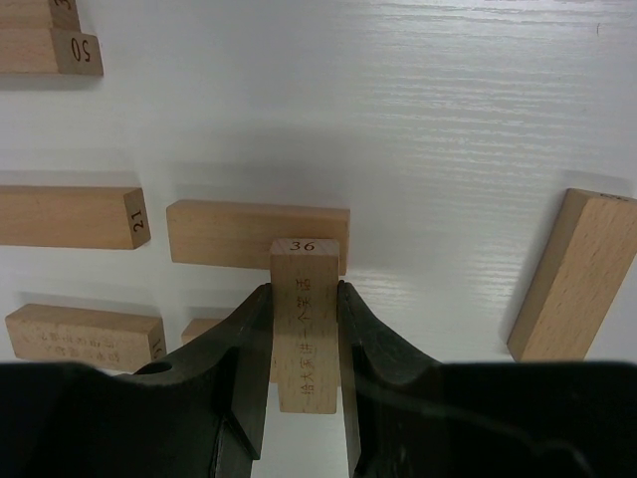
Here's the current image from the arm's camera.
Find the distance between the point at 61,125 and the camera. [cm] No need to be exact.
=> 17 cm.
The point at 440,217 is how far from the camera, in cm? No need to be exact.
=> 16 cm.
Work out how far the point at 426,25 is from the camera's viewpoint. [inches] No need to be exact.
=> 5 in.
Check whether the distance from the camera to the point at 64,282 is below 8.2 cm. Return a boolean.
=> False
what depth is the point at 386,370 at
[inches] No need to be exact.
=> 3 in.
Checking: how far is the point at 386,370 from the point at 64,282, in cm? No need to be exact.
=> 19 cm.
